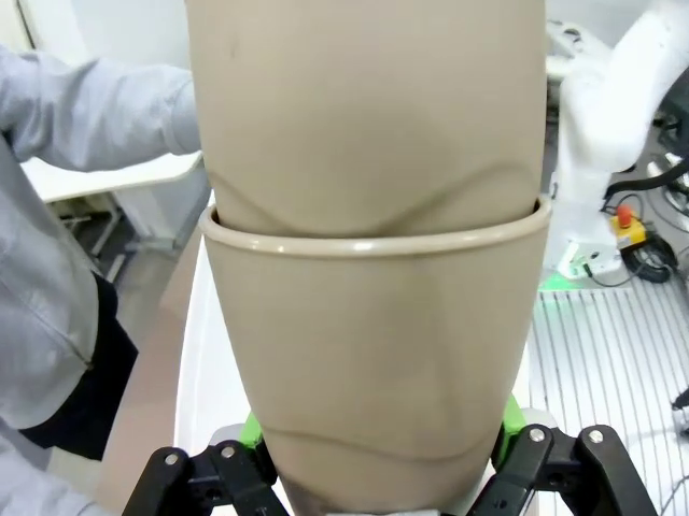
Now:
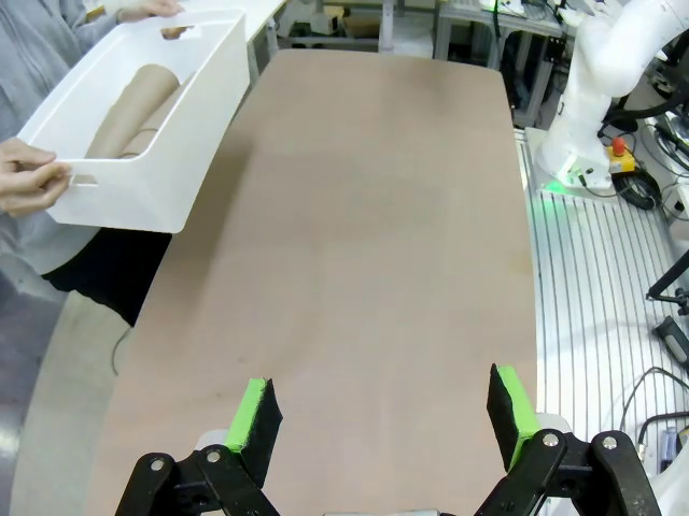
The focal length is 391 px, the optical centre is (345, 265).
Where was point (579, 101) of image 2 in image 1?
[574, 179]
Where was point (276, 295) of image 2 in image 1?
hidden
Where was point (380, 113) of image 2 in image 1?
hidden
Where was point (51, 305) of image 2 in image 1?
hidden
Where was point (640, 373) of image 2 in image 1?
[668, 490]
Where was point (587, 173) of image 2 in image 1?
[592, 258]
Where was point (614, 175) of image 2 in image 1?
[623, 251]
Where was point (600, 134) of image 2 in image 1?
[602, 210]
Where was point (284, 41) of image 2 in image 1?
hidden
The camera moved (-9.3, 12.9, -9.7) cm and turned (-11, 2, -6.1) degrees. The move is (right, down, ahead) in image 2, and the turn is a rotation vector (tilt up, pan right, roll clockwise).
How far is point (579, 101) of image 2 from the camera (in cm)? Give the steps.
Match in image 1: (574, 179)
Lens distortion: too large to triangulate
Depth by eye ≈ 68.6 cm
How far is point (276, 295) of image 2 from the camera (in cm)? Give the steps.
Match in image 1: hidden, so can't triangulate
Depth by eye ≈ 57.1 cm
